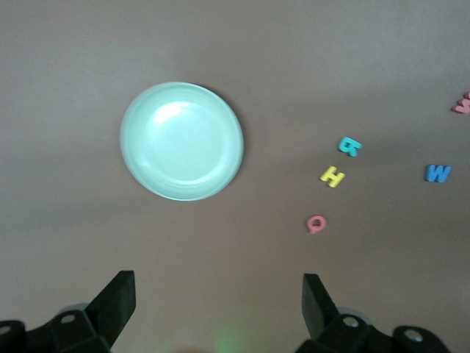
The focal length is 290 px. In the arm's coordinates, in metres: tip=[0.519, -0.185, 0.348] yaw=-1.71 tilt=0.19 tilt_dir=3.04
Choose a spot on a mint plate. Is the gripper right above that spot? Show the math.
Mint plate: pixel (181, 142)
Where the gripper would land: (229, 162)
Error right in the image ≈ -0.083 m
Error up in the image ≈ 0.034 m
Image right, in the arm's axes = (cos(yaw), sin(yaw)) = (cos(-1.71), sin(-1.71)) = (-0.139, -0.990)
Image up, in the arm's axes = (-sin(yaw), cos(yaw)) = (0.990, -0.139)
Move = error right * image right + error up * image up = -0.083 * (-0.139, -0.990) + 0.034 * (0.990, -0.139) = (0.045, 0.077) m
Target = tip + move = (0.519, -0.185) + (0.045, 0.077) = (0.564, -0.108) m
Distance to move = sqrt(0.045^2 + 0.077^2) = 0.089 m
Lined up (within 0.02 m)? 0.089 >= 0.02, so no
